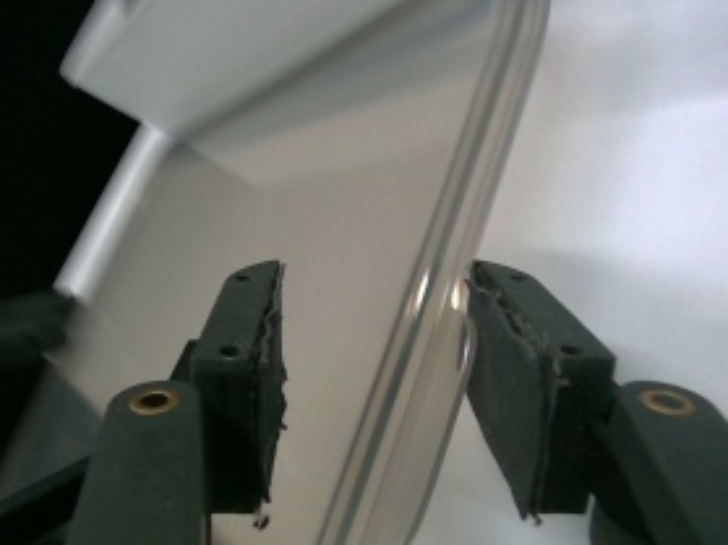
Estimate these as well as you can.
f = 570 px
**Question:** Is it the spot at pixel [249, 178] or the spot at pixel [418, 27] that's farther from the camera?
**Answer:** the spot at pixel [249, 178]

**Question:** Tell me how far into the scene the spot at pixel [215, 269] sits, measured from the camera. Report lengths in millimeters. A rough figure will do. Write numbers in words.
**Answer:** two hundred forty-nine millimetres

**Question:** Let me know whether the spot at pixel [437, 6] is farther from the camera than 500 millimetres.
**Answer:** no

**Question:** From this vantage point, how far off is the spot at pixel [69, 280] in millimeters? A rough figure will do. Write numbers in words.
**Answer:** four hundred twenty-four millimetres

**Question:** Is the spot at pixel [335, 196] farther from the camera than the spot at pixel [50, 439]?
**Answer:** no

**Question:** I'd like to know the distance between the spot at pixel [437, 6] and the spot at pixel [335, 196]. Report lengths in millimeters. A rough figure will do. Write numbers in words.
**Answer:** seventy-six millimetres

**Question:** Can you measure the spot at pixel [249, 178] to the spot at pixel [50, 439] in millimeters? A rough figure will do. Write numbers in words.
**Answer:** one hundred ninety-two millimetres

